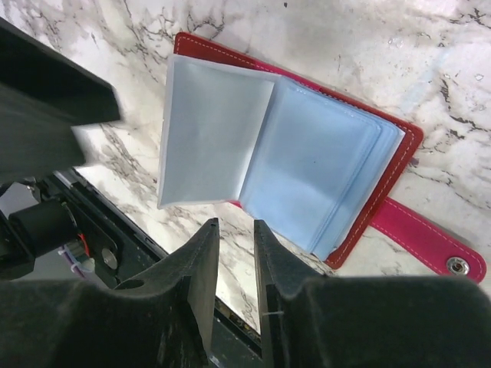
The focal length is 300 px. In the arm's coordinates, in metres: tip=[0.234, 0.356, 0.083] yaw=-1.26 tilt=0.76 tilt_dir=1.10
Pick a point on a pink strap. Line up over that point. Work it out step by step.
Pink strap: at (423, 239)
Where the gripper would land: (288, 190)
Offset right in the image ≈ 0.080 m
Offset up in the image ≈ -0.014 m
Image right, in the arm's axes = (cos(yaw), sin(yaw)) = (cos(-1.26), sin(-1.26)) = (0.306, -0.952)
Image up, in the arm's axes = (-sin(yaw), cos(yaw)) = (0.952, 0.306)
Move = offset right × image right + offset up × image up = 0.080 × (0.306, -0.952) + (-0.014) × (0.952, 0.306) = (0.011, -0.080) m
New position = tip + move = (0.234, 0.356) + (0.011, -0.080) = (0.245, 0.276) m
Distance to move = √(0.011² + (-0.080)²) = 0.081 m
Lined up before the move (within 0.02 m)? 0.081 ≥ 0.02, so no
